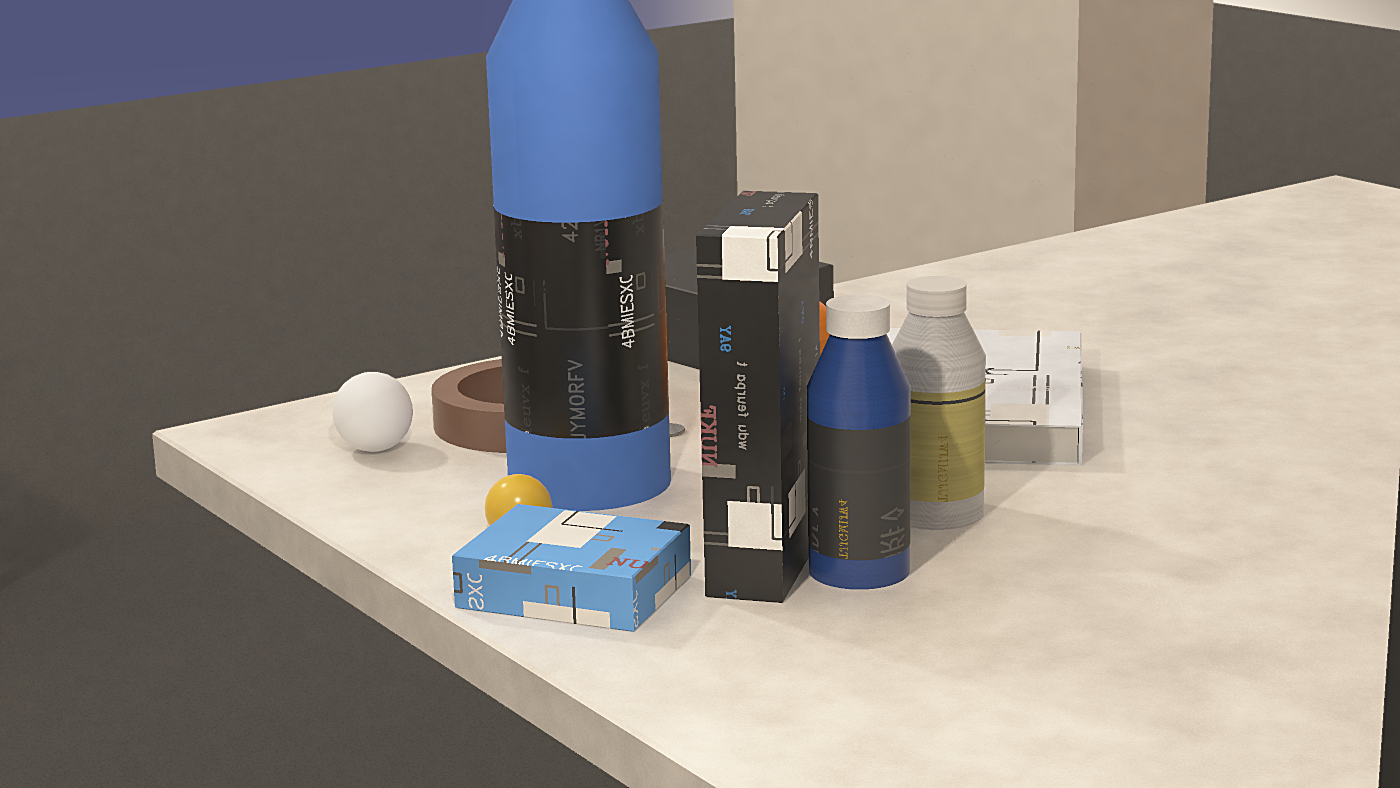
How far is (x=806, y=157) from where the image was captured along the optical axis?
3344 millimetres

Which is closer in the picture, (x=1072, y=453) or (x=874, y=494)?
(x=874, y=494)

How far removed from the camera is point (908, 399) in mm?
1149

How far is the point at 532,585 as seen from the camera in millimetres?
1132

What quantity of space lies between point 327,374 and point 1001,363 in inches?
95.17

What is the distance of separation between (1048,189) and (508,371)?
69.90 inches

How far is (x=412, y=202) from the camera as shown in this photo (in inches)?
189.24

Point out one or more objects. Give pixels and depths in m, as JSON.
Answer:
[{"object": "box", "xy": [572, 567], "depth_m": 1.123}]

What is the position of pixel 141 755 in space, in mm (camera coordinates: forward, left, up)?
(2484, 570, -369)

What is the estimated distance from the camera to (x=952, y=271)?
1.711 m

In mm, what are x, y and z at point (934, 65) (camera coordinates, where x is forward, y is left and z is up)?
(3083, -297, 416)

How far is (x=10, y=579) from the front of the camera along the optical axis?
2.953 meters

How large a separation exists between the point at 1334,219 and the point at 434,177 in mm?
3365

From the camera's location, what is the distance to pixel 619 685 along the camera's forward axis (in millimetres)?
1064

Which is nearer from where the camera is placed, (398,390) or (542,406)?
(542,406)

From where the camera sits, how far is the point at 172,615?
2.833 m

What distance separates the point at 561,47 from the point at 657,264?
12.7 centimetres

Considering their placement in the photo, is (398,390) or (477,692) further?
(477,692)
